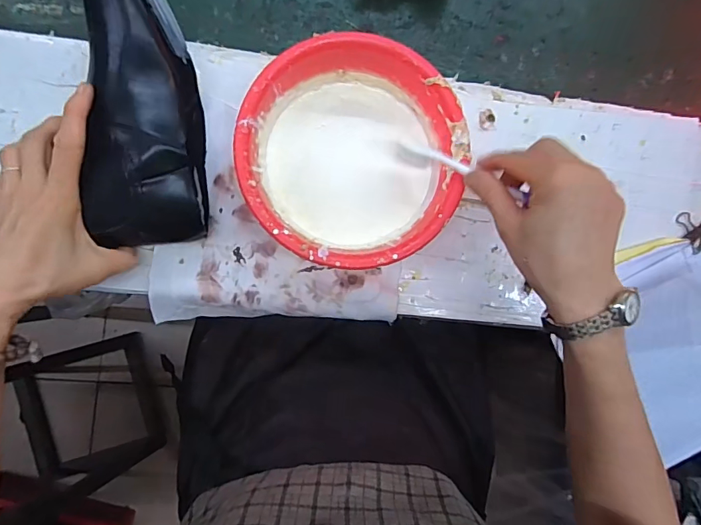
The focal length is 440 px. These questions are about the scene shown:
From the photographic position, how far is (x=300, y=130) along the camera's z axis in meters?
0.408

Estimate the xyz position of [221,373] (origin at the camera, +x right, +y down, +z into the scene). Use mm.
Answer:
(-146, 126, 494)

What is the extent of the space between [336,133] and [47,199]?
0.242 metres

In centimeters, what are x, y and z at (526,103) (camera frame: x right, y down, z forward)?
(18.3, -16.5, 45.4)

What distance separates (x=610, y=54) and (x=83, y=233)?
0.574 m

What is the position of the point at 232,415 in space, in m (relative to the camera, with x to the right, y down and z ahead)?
(-0.122, 0.159, 0.453)

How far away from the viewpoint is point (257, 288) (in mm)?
426

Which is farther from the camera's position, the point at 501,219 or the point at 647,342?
the point at 647,342

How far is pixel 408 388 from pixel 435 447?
6.7 centimetres

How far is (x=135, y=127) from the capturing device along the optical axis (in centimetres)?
34.9

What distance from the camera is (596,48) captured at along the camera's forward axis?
50.0 centimetres

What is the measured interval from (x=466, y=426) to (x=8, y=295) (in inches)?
17.17

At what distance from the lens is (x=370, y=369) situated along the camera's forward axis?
0.493 metres

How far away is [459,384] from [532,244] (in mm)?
258

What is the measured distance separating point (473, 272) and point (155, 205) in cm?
30.9

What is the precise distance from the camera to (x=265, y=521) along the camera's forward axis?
26.6 cm

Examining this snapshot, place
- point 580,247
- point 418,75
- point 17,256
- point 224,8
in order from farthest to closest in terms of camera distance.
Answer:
point 224,8, point 418,75, point 17,256, point 580,247

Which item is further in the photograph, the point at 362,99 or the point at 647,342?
the point at 647,342

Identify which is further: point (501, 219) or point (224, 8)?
point (224, 8)

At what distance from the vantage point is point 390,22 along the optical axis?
1.564 feet

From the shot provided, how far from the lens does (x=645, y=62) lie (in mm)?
503

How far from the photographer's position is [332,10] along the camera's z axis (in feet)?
1.555

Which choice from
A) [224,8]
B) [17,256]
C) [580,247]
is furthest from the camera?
[224,8]
